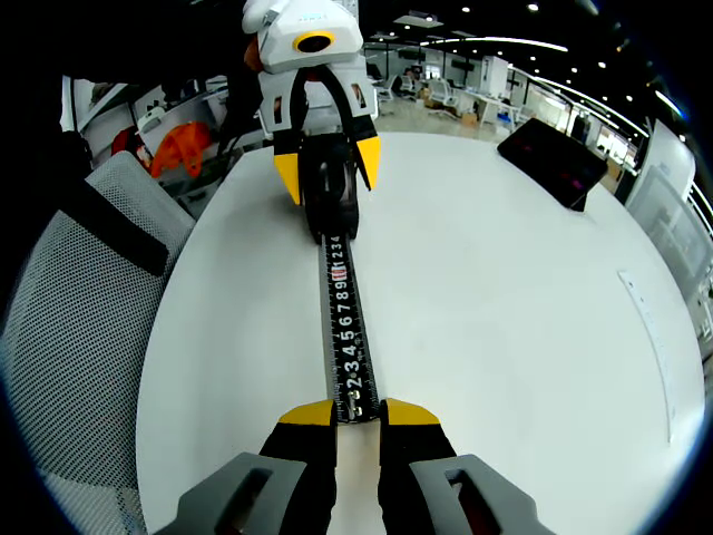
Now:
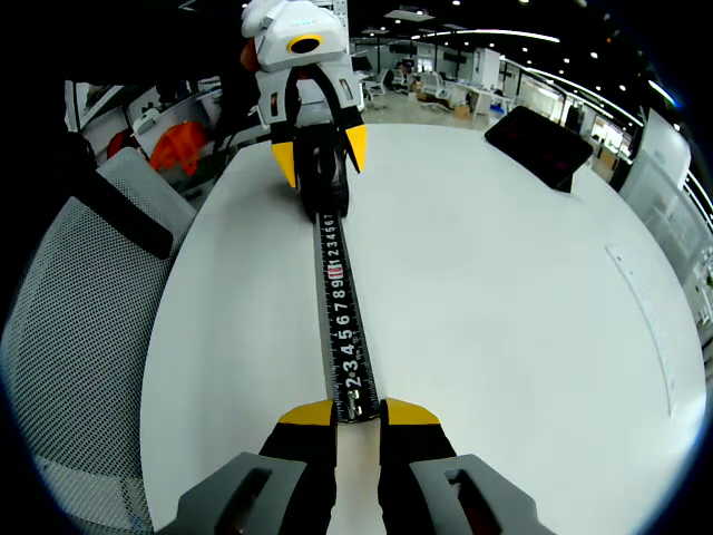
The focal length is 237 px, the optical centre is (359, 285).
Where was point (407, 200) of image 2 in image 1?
[420, 220]
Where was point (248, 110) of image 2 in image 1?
[253, 113]
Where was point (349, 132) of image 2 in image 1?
[360, 144]
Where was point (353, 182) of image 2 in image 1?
[363, 200]
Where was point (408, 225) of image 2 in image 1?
[421, 250]
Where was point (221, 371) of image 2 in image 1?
[218, 407]
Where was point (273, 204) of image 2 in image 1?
[275, 218]
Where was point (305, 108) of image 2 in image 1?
[313, 113]
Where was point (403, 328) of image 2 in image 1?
[415, 370]
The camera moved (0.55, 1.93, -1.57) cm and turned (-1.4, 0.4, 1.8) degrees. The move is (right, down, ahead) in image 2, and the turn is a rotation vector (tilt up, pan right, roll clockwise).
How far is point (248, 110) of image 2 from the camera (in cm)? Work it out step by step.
Same point in image 1: (253, 113)
Lens distortion: too large to triangulate
Depth ≈ 79.6 cm
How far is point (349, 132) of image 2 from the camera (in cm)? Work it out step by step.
Same point in image 1: (360, 144)
Lens distortion: too large to triangulate
Depth ≈ 19.3 cm
